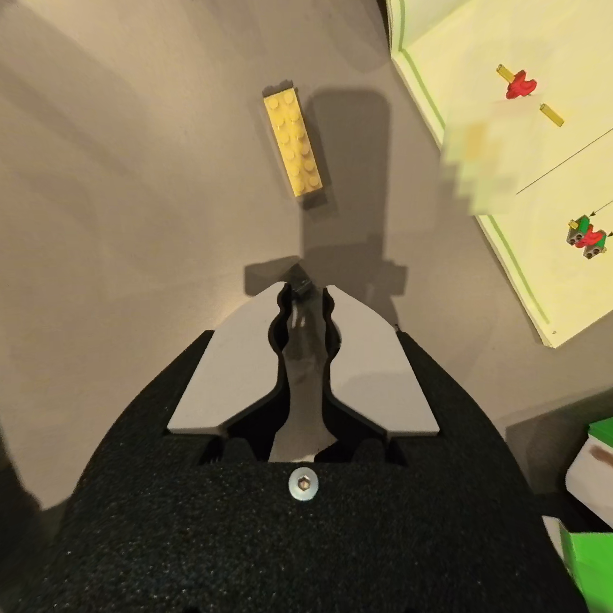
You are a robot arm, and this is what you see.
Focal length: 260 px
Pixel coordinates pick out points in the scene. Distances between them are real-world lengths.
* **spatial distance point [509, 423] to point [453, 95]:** 210 mm
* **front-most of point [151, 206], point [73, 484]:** point [151, 206]
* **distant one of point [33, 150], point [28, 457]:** point [28, 457]
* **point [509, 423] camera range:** 180 mm
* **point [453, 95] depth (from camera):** 141 mm
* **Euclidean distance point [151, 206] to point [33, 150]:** 67 mm
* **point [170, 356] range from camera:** 164 mm
